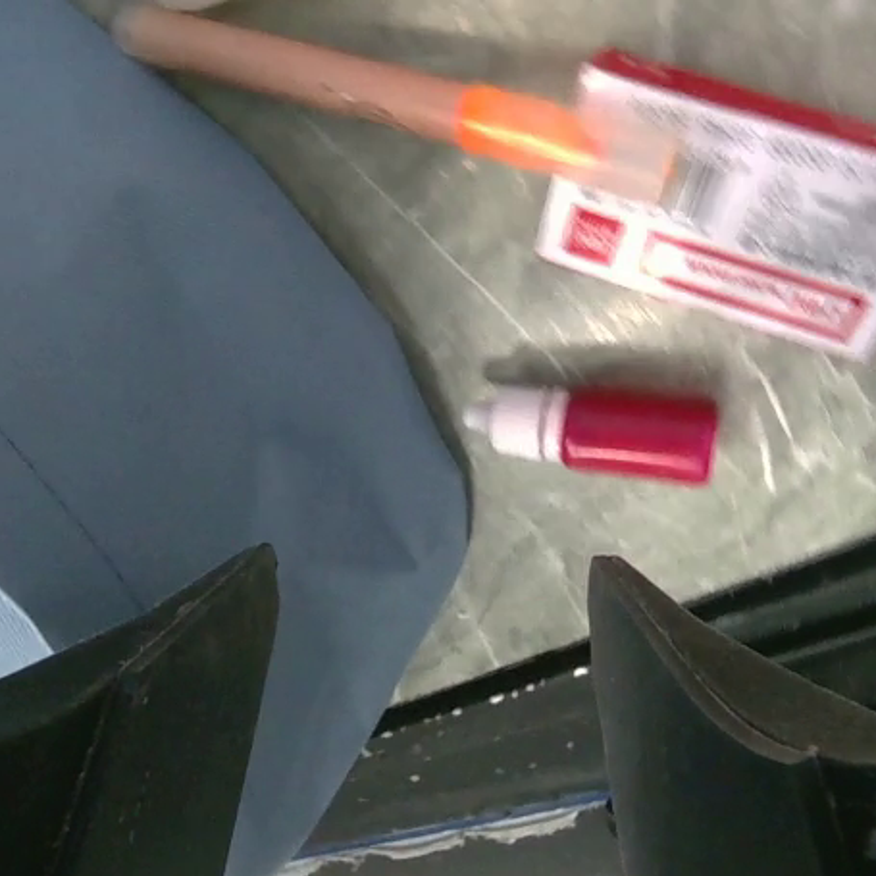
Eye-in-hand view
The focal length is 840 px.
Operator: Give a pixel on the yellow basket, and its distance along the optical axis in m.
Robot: not in frame
Operator: At which pixel can you see a red-and-white carton, and how far away, in m?
Robot: (757, 203), 0.15 m
Operator: What's the depth of the orange-capped pen at (401, 99) in this frame (m)?
Robot: about 0.15 m
